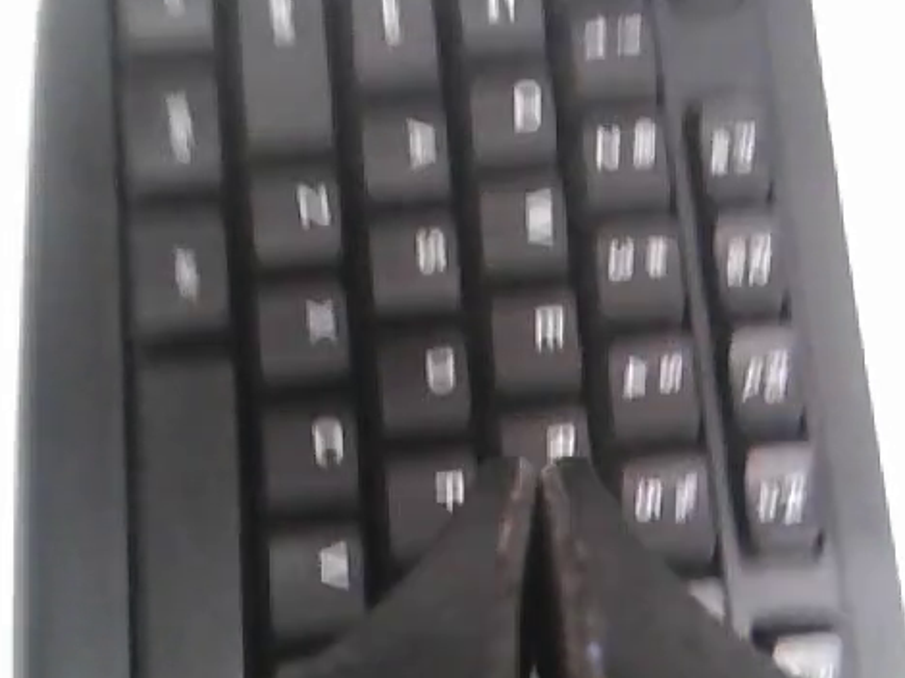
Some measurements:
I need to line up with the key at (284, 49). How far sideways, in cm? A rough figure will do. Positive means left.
4

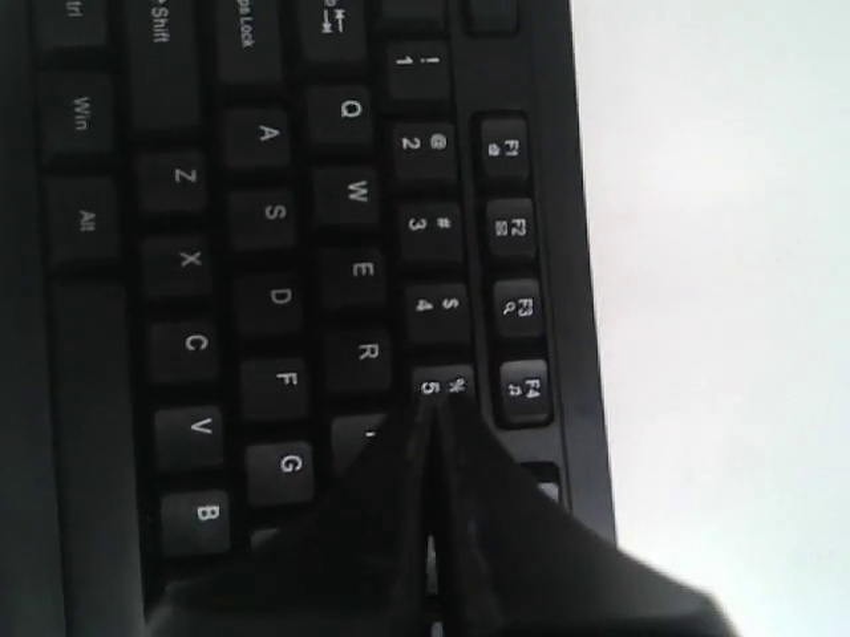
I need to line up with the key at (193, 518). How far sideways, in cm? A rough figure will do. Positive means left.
5

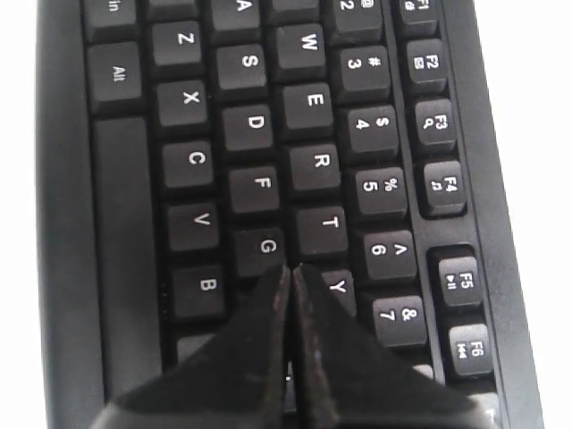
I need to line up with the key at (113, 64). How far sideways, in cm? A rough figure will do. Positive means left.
5

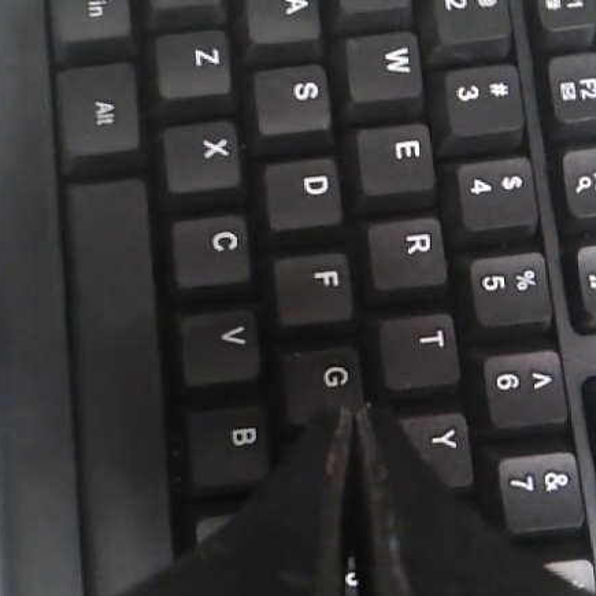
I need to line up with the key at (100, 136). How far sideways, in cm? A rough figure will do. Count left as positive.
5

